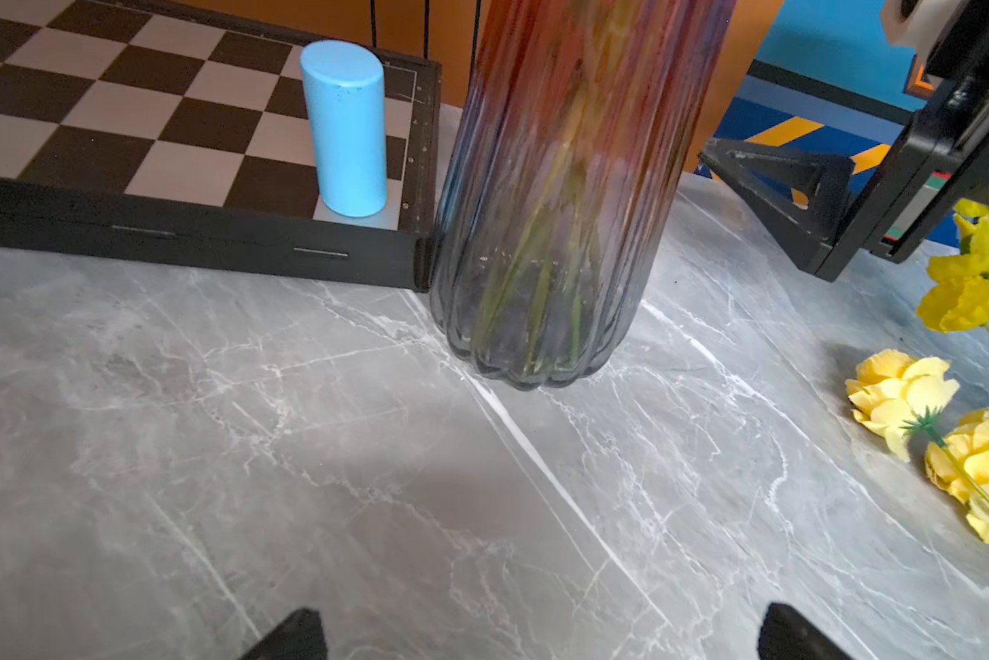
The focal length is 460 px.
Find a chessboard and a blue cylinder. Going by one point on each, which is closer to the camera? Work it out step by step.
Chessboard: at (118, 112), depth ≈ 20.9 cm
Blue cylinder: at (344, 127), depth ≈ 17.7 cm
Comparison: 17.7 < 20.9
Answer: blue cylinder
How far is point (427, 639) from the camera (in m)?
0.16
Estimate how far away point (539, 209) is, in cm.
15.8
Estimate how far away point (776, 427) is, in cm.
25.6
